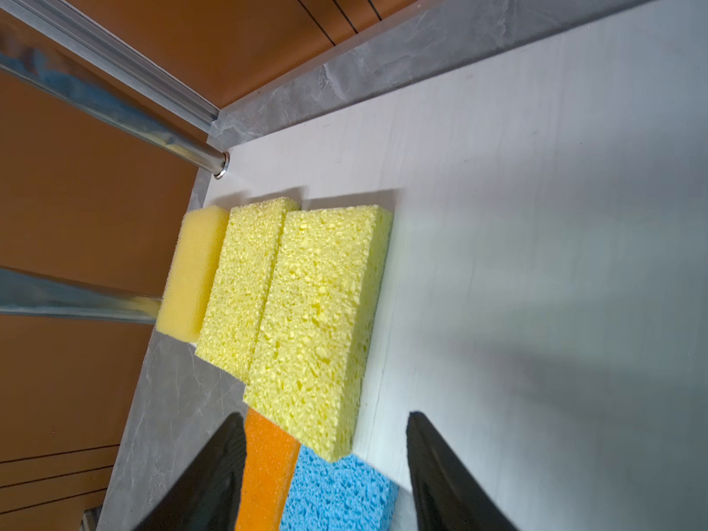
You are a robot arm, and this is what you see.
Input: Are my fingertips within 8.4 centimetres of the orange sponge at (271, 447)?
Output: no
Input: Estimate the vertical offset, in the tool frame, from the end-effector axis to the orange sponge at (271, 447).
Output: down 15.5 centimetres
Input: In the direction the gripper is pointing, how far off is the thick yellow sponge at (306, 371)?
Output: about 5.5 centimetres
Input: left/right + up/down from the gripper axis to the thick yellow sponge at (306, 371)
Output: left 0.8 centimetres, down 3.6 centimetres
